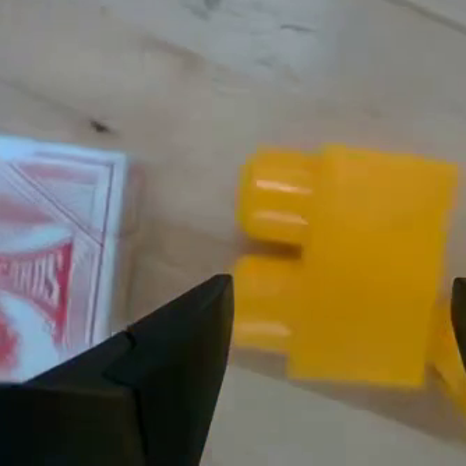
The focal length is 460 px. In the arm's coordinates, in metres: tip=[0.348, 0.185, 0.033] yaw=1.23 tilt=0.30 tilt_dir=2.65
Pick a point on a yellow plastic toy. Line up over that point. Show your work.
Yellow plastic toy: pixel (349, 203)
Spot straight below the gripper: (337, 281)
Gap right in the picture: about 0.003 m
Gap up in the picture: about 0.021 m
Picture right, in the arm's axes = (cos(yaw), sin(yaw)) = (cos(1.23), sin(1.23)) = (0.334, 0.942)
Picture up, in the arm's axes = (-sin(yaw), cos(yaw)) = (-0.942, 0.334)
Move = gap right * picture right + gap up * picture up = 0.003 * (0.334, 0.942) + 0.021 * (-0.942, 0.334) = (-0.019, 0.010) m
Target = tip + move = (0.348, 0.185) + (-0.019, 0.010) = (0.329, 0.195) m
Length of the move = sqrt((-0.019)^2 + 0.010^2) = 0.021 m
Lined up already (within 0.02 m)? 0.021 >= 0.02, so no
